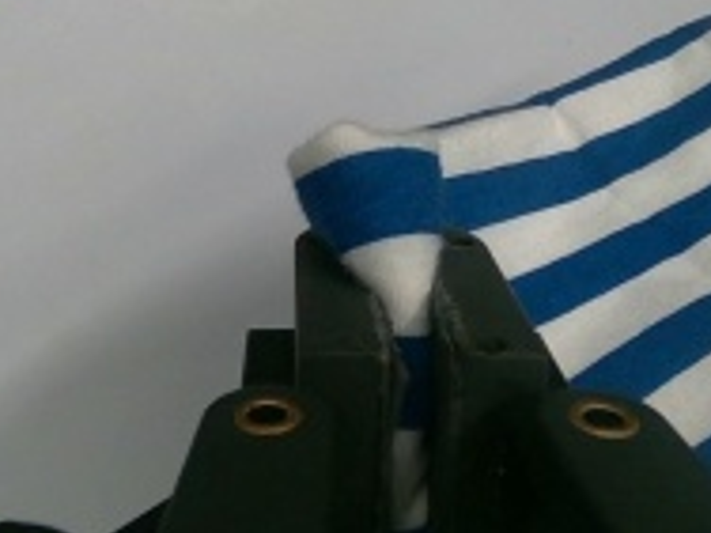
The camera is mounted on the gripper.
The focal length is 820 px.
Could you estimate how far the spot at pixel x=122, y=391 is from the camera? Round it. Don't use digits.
Eight inches.
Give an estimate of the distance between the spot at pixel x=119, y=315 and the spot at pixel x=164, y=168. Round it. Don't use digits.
Two inches.
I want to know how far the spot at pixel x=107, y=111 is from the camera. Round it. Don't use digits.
Ten inches.
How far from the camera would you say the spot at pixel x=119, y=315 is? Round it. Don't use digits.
Eight inches.
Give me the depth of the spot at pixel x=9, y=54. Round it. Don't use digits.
Ten inches.
